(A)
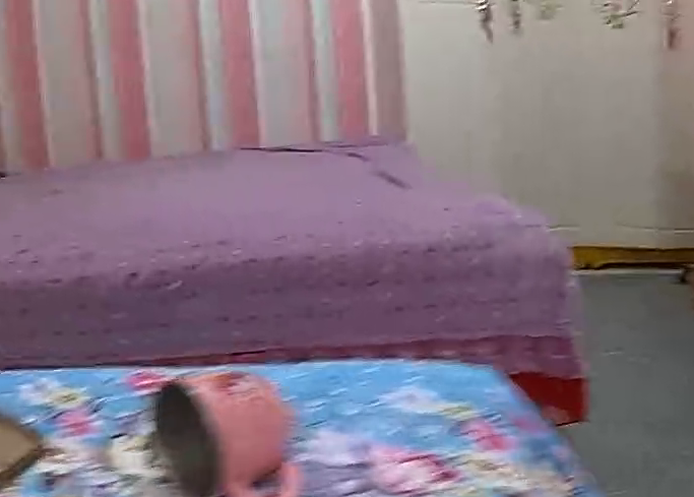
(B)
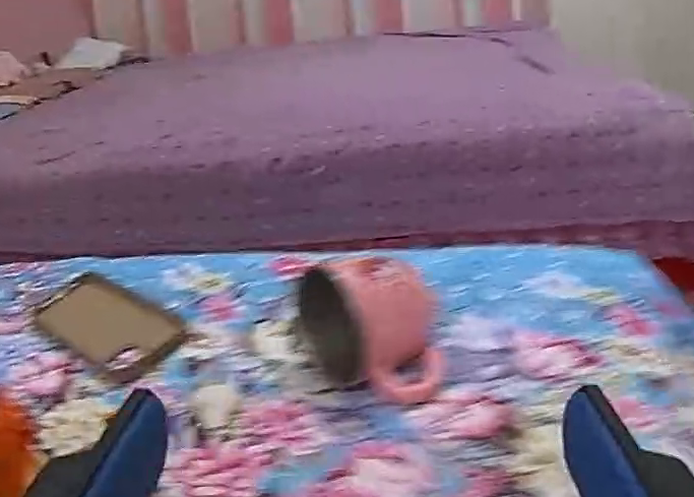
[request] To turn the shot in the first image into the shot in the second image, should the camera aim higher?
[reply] No.
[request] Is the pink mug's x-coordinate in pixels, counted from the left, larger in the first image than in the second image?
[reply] No.
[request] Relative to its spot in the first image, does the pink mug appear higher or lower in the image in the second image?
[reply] Higher.
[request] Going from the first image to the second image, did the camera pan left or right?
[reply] Left.
